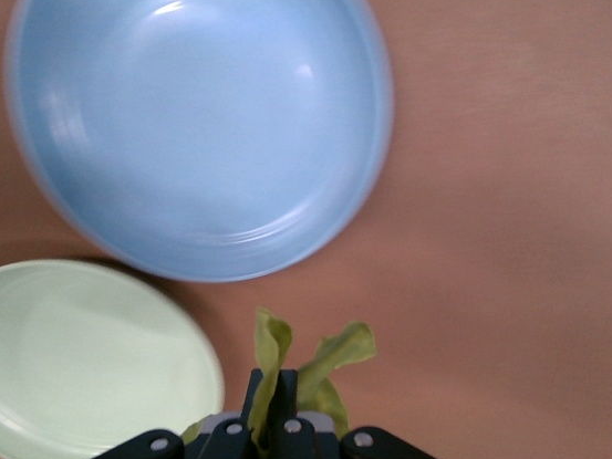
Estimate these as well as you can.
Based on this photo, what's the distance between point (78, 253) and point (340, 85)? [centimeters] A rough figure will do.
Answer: about 20 centimetres
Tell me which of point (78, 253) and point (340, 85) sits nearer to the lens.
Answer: point (340, 85)
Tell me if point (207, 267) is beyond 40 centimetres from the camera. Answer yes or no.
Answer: no
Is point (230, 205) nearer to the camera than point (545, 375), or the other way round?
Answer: point (230, 205)
